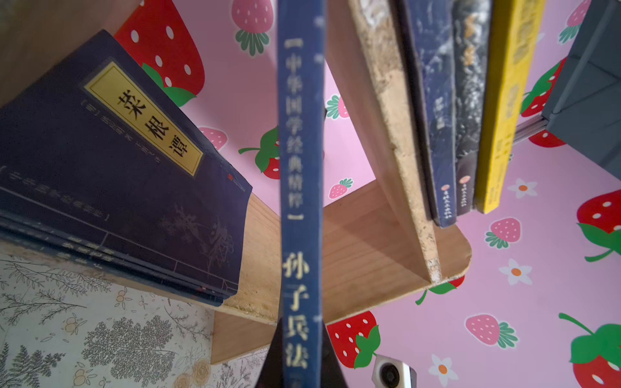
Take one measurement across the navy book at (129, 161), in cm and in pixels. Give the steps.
Actual span ≈ 14.5 cm
Edges: (98, 265), (154, 83)
Span in the image = √((154 − 98)² + (265 − 83)²) = 190 px
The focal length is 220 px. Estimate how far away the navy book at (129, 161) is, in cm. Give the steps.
Depth = focal length × actual span / span in the image = 220 × 14.5 / 190 = 16.8 cm
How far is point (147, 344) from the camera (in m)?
0.342
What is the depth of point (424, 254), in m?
0.224
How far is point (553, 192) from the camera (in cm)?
59.2
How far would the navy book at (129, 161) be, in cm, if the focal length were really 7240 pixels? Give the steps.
Depth = focal length × actual span / span in the image = 7240 × 14.5 / 190 = 552.5 cm
